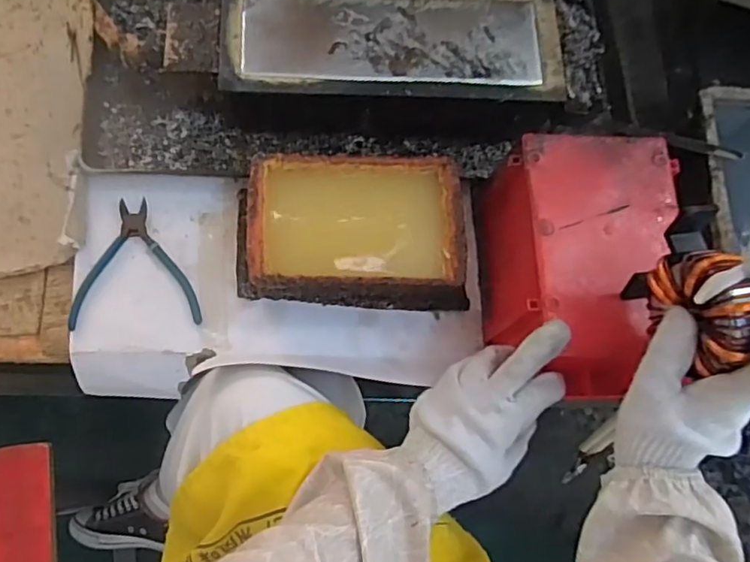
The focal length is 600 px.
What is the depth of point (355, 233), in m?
0.557
